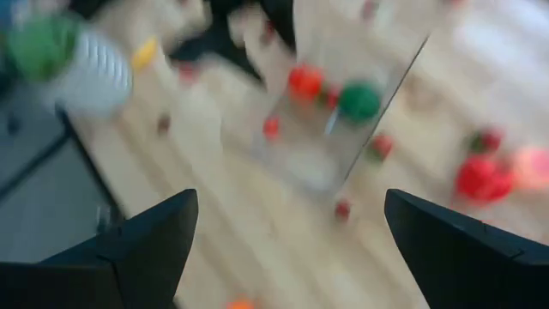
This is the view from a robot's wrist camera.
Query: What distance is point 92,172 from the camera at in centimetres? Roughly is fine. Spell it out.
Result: fifty centimetres
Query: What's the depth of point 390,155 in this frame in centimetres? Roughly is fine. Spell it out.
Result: forty-one centimetres
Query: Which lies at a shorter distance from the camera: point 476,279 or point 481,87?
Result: point 476,279
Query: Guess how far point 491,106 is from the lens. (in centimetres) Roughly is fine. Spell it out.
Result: thirty-nine centimetres
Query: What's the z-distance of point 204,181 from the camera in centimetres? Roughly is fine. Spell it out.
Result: forty-five centimetres
